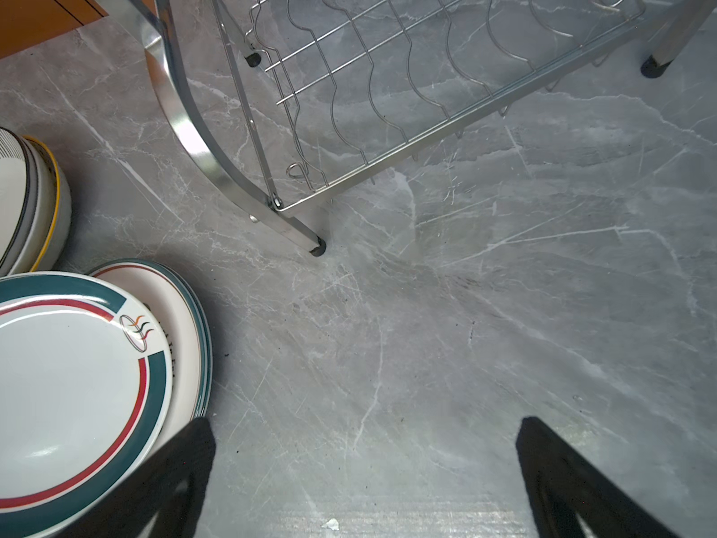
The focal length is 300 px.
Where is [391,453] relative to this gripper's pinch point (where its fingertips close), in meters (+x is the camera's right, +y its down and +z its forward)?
(0.021, 0.081, 0.134)

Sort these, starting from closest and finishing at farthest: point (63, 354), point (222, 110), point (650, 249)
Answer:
point (650, 249) → point (63, 354) → point (222, 110)

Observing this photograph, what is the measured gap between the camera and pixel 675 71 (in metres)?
0.230

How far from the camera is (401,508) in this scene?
8.70 inches

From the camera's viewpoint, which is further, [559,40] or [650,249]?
[559,40]

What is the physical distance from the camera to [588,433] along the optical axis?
20.0 centimetres

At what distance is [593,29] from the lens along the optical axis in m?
0.253

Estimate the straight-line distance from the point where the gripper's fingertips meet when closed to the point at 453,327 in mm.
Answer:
157

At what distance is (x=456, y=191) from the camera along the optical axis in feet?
0.843

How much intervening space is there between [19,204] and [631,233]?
613 millimetres

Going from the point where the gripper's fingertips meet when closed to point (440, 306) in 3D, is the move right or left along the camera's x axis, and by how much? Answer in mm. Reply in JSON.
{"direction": "right", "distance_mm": 62}

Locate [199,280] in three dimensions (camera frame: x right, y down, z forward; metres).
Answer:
(-0.157, 0.010, 0.306)

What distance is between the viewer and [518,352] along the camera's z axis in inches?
8.70

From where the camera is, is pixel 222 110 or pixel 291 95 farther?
pixel 222 110

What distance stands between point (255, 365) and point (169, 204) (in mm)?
195

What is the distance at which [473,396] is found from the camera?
0.223 metres

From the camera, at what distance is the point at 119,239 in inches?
13.50

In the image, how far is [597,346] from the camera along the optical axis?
209mm

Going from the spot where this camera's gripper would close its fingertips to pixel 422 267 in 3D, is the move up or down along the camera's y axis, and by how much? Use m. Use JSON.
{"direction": "up", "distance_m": 0.050}

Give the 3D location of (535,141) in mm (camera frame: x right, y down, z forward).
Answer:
(150, -101, 248)

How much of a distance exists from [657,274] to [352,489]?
0.267 m

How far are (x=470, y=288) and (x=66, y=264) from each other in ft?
1.436

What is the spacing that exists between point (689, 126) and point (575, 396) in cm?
21.3

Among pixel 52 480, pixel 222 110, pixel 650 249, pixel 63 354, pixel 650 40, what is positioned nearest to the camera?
pixel 650 249

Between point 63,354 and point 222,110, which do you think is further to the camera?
point 222,110

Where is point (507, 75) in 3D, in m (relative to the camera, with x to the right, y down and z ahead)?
(0.136, -0.164, 0.266)
